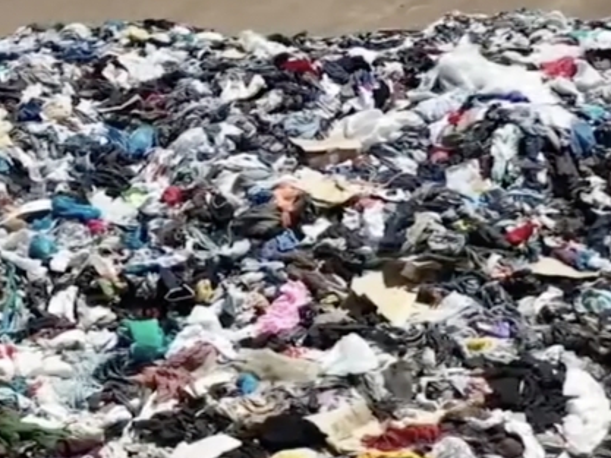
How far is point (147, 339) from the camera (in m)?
8.250
